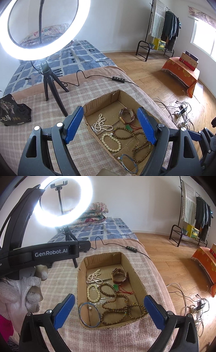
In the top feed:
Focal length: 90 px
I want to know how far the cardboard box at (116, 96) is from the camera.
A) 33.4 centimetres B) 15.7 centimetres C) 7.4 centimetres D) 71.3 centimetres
A)
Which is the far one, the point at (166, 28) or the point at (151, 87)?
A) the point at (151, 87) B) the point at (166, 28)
B)
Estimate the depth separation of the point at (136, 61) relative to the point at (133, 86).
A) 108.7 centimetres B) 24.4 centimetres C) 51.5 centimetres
A)
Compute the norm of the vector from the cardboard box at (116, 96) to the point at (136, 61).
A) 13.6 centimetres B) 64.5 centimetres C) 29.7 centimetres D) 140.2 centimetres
D)
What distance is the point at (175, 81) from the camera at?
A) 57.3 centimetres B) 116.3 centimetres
B)
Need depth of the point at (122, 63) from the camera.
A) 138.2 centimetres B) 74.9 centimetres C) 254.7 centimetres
A)
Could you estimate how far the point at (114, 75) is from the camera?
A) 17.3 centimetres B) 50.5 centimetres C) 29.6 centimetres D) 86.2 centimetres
B)
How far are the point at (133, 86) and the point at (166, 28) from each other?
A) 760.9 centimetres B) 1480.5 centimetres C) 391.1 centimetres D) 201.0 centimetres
D)
